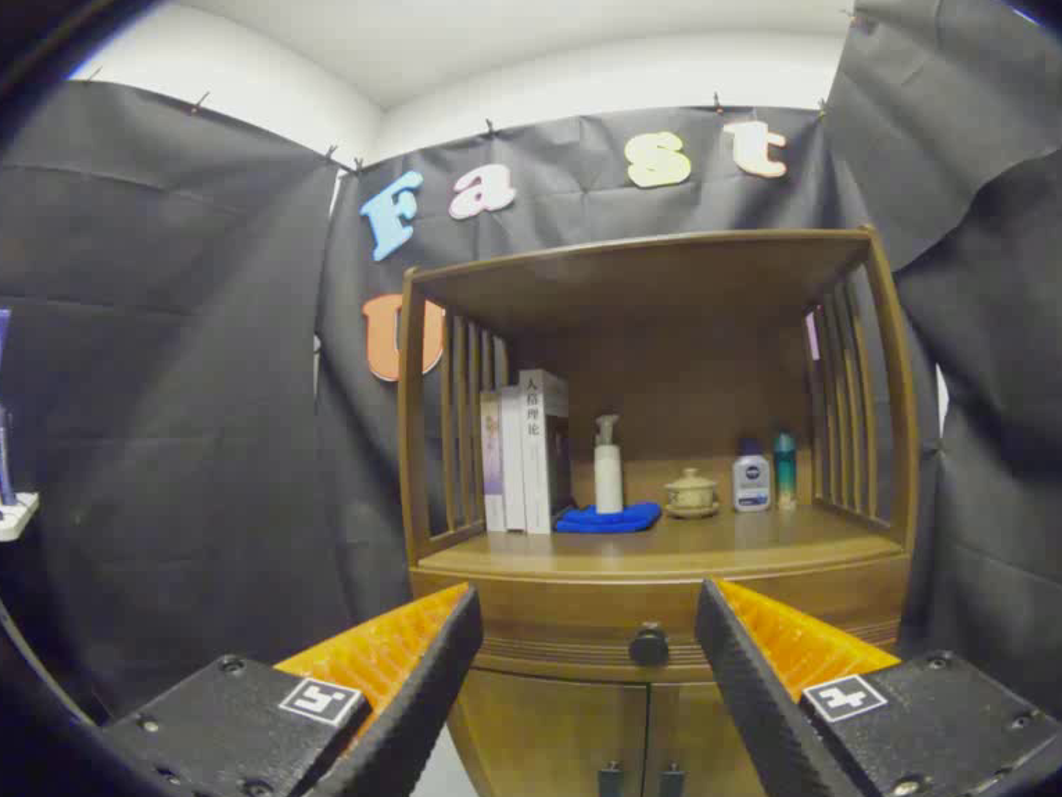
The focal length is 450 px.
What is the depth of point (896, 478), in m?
0.39
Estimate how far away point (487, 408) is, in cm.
66.0
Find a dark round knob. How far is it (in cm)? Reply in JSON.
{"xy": [650, 652], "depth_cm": 37.3}
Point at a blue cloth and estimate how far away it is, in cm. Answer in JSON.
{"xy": [638, 517], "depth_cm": 63.5}
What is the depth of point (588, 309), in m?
0.67
